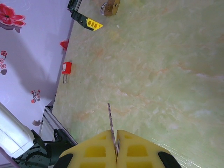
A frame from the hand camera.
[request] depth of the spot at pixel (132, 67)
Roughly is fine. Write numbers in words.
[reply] thirty centimetres
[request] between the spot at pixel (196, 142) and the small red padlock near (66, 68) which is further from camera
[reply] the small red padlock near (66, 68)
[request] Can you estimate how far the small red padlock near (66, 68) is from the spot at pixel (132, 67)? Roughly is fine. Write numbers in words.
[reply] thirty-one centimetres
